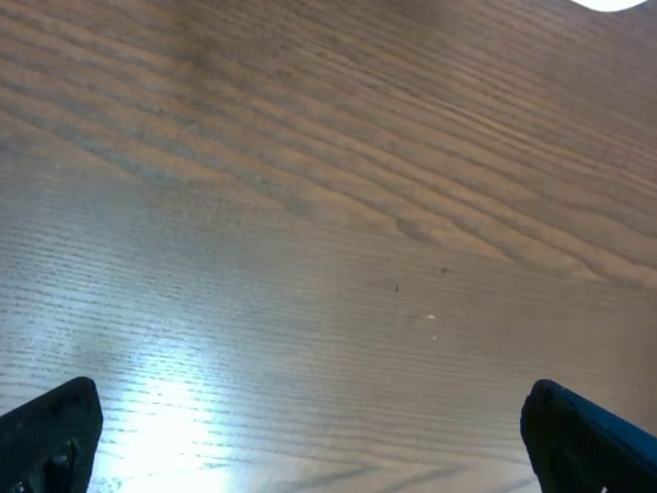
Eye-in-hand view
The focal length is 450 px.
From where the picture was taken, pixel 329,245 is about 29.3 cm away.
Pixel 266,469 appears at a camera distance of 31.7 cm.
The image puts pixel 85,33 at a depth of 22.4 cm.
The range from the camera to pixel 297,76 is 26.3 cm.
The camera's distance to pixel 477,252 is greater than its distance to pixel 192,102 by 8.3 cm.
